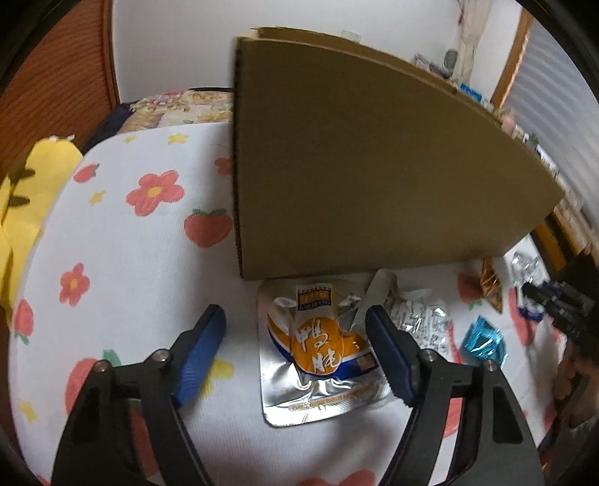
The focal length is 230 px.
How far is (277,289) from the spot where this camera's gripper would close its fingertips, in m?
0.02

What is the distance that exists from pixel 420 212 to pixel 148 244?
166 mm

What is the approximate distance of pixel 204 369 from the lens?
0.272 feet

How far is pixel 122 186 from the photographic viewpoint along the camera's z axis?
0.16 m

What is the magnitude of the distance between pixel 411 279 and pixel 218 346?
0.452 feet

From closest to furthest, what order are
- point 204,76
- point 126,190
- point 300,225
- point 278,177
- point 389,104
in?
1. point 389,104
2. point 278,177
3. point 300,225
4. point 126,190
5. point 204,76

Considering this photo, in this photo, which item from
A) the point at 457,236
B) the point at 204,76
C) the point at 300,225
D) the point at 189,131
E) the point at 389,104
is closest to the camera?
the point at 389,104

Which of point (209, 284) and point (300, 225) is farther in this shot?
point (209, 284)

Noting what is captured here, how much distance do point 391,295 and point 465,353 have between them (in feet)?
0.28

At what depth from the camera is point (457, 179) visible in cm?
7.7

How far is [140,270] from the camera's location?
0.12 m

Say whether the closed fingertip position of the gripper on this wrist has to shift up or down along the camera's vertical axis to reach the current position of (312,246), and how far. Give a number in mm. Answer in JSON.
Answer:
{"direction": "up", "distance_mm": 35}

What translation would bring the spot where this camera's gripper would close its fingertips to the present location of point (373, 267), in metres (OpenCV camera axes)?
(0.051, -0.022, 0.016)

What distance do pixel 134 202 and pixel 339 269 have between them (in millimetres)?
169

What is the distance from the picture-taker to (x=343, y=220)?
0.310 feet

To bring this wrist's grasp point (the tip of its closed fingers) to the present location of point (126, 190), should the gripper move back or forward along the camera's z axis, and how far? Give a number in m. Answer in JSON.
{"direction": "forward", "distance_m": 0.028}

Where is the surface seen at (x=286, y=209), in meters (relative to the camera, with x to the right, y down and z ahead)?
(-0.004, -0.014, 0.084)

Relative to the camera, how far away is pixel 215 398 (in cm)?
9.3

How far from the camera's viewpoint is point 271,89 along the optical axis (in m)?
0.04

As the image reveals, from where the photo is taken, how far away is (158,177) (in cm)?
17.3

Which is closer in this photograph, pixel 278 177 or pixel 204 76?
pixel 278 177

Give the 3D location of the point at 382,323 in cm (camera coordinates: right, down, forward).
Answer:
(3.8, 3.4, 9.3)

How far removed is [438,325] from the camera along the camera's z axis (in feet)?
0.38

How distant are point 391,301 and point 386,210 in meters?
0.06

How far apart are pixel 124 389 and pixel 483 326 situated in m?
0.22

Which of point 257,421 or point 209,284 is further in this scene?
point 209,284

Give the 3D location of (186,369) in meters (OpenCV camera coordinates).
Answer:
(-0.040, 0.044, 0.068)
